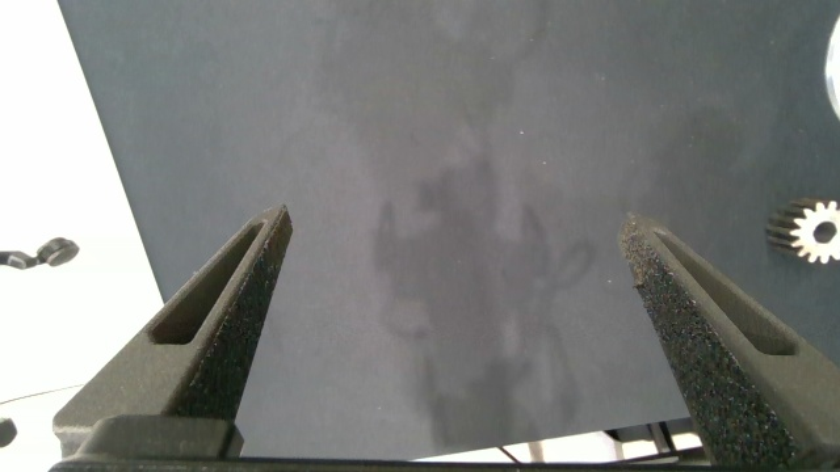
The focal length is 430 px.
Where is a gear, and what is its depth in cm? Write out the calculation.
Pixel: (803, 224)
Edge pixels: (803, 199), (803, 257)
Apparent span = 257 − 199 = 58 px
Physical span ≈ 4.1 cm
Distance = focal length × physical span ÷ apparent span = 430 × 4.1 ÷ 58 = 30.4 cm
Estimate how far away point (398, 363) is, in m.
0.356
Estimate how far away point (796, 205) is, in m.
0.304
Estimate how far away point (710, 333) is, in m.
0.083
